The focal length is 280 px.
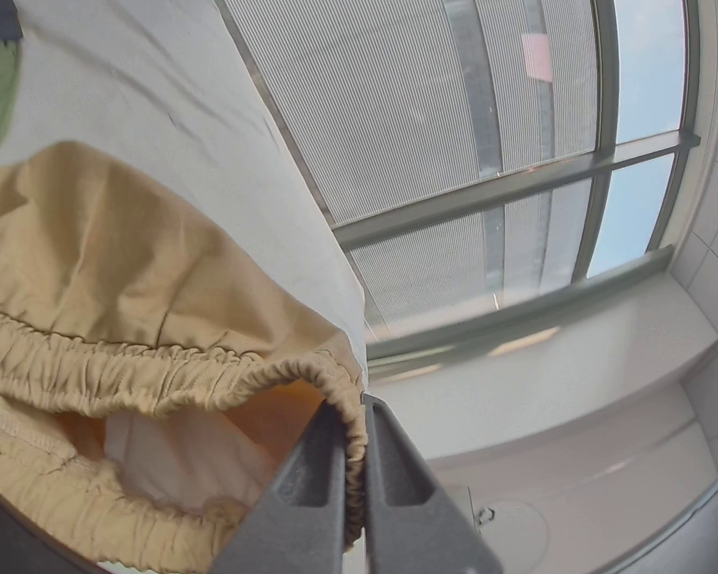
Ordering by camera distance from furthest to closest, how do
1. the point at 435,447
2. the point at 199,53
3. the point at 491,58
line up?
the point at 435,447 → the point at 491,58 → the point at 199,53

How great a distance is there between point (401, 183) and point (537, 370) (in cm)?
159.7

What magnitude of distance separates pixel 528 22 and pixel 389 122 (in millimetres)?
816

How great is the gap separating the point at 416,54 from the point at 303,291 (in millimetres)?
1064

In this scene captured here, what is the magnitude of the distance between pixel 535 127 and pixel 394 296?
1.310m

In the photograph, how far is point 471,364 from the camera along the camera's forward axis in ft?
6.544

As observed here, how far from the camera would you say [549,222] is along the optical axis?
4.982 ft

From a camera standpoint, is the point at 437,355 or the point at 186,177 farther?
the point at 437,355

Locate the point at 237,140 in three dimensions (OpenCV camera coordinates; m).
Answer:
(-0.328, -0.391, 0.649)

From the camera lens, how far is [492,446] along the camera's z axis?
1.636 meters

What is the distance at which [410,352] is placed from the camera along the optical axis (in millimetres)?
2055

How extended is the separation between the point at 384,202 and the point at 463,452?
5.431 ft

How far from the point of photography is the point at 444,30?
33.01 inches

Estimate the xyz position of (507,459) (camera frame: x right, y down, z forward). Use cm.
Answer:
(108.4, 128.9, 176.2)

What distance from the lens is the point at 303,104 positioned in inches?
40.89

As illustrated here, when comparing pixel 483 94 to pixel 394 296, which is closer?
pixel 483 94

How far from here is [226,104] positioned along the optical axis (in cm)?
61.5

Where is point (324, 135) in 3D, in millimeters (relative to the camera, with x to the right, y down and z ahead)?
(-154, -689, 1157)

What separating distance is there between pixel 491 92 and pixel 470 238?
792 millimetres

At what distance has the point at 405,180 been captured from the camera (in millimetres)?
1368

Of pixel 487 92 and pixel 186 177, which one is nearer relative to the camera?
pixel 186 177

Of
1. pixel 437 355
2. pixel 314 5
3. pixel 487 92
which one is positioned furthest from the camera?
pixel 437 355

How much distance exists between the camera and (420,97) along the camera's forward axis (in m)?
1.058
